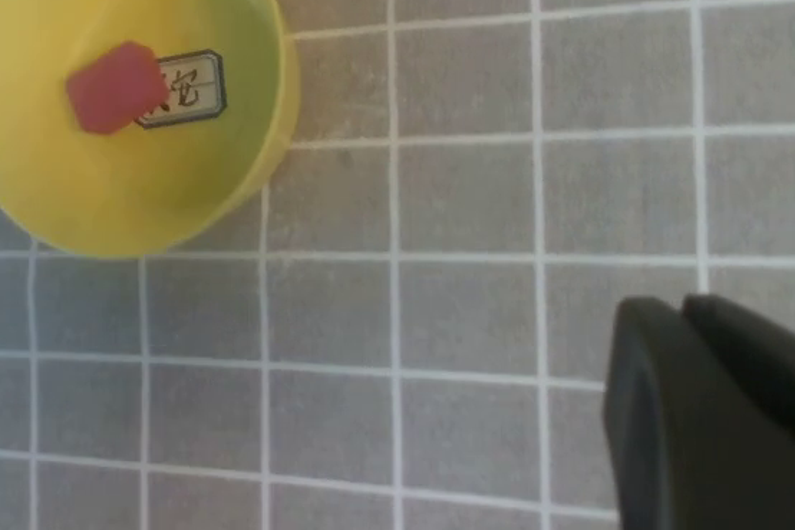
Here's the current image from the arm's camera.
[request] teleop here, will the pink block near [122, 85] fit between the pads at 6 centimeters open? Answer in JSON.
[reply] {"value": true}
